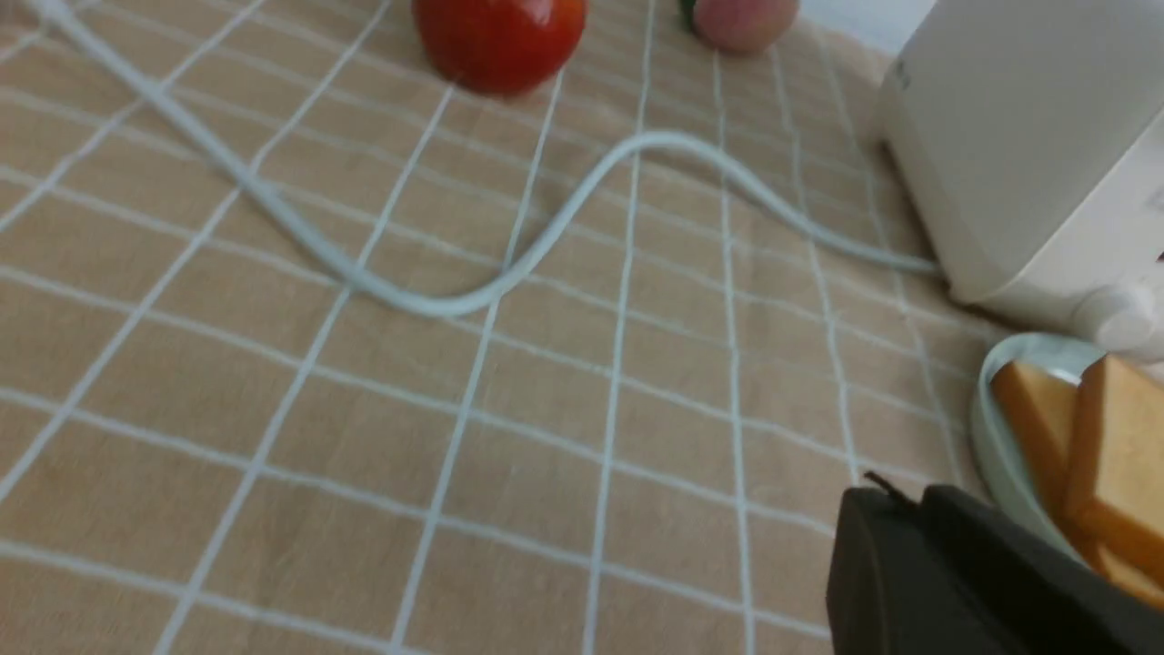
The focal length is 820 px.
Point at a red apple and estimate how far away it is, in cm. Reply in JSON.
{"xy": [498, 42], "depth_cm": 35.6}
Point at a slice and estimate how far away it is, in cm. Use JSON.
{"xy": [1113, 498], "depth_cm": 28.7}
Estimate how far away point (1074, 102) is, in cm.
37.6
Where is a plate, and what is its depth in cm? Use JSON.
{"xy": [1065, 356], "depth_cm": 38.9}
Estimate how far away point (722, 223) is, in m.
0.393
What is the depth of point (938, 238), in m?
0.432
